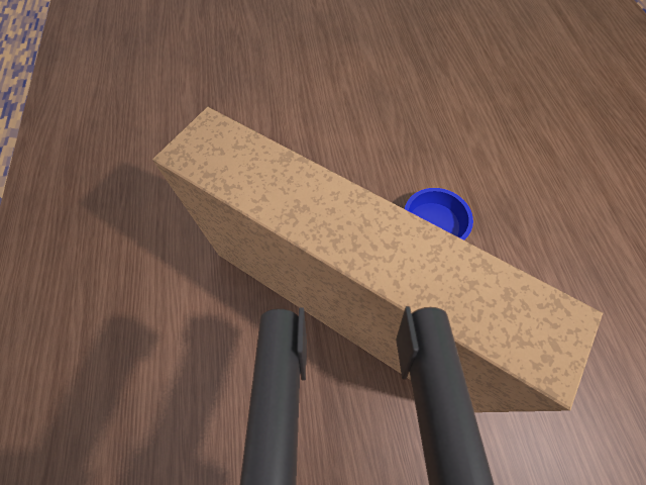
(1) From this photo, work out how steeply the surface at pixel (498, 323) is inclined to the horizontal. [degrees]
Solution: 0
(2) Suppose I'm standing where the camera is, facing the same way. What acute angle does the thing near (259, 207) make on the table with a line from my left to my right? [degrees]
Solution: 33
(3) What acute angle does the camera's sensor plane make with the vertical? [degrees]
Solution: 65
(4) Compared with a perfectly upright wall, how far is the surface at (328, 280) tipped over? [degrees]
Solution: 0
